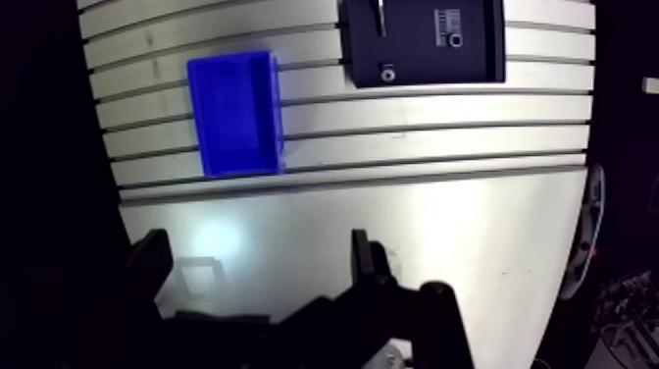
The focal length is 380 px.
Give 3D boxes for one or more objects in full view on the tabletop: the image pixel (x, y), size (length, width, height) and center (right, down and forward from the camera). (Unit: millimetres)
- blue plastic bin: [236, 103], [159, 109, 75], [-113, -90, 475] mm

